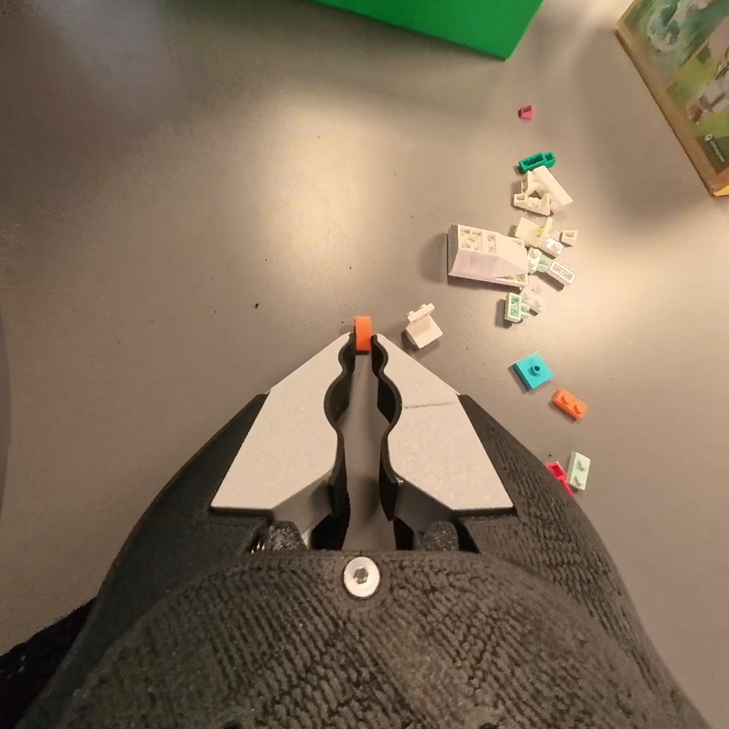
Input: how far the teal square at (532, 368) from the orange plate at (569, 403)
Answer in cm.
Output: Around 2.6 cm.
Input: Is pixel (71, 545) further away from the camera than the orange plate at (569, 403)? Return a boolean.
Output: false
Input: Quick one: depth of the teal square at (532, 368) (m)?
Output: I'd say 0.163 m.
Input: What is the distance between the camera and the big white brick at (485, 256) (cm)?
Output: I'd say 16.8 cm.
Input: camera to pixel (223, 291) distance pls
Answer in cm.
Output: Roughly 15.3 cm from the viewpoint.
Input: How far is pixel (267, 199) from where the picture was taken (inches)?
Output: Approximately 6.8 in.
